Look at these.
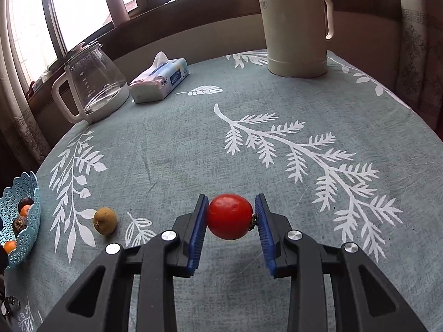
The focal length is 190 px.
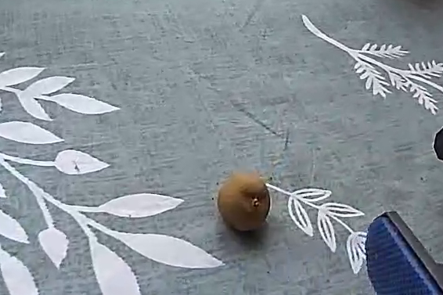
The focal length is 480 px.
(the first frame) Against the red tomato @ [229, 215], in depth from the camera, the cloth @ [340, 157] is farther.
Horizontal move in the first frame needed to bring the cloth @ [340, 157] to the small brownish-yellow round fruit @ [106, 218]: left.
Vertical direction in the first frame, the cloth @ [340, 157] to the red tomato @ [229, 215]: down.
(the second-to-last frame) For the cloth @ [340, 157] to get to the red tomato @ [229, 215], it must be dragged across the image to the left.
